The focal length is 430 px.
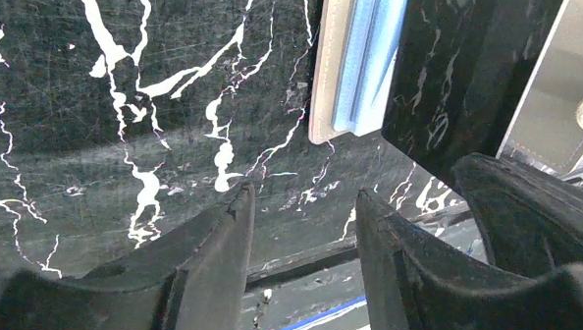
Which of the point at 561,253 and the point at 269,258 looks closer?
the point at 561,253

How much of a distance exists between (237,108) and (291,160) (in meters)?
0.048

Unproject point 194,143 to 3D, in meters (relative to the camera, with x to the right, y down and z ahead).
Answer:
(-0.039, -0.009, 0.176)

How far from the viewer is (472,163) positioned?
152 millimetres

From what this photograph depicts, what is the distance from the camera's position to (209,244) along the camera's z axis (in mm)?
93

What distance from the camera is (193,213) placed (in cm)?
20.2

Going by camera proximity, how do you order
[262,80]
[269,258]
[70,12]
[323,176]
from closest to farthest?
[70,12] → [262,80] → [323,176] → [269,258]

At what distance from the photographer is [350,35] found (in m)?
0.169

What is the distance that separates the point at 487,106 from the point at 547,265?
5.5cm

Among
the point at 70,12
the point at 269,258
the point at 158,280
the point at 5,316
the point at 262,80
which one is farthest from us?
the point at 269,258

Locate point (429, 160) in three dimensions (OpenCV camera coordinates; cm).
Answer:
(5.8, -0.2, 17.6)

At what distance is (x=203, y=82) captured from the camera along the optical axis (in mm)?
158

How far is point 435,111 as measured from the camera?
0.165 meters

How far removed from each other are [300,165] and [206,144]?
0.056 meters

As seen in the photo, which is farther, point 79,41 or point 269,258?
point 269,258

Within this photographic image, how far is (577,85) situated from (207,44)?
15.5 centimetres

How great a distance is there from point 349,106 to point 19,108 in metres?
0.126

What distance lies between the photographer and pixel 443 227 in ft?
1.208

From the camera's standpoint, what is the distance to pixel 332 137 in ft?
0.671

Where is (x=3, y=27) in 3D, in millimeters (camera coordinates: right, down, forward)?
(-79, -38, 117)

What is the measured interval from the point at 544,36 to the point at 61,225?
7.18 inches

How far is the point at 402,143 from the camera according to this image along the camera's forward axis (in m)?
0.187

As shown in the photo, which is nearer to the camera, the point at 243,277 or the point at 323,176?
the point at 243,277
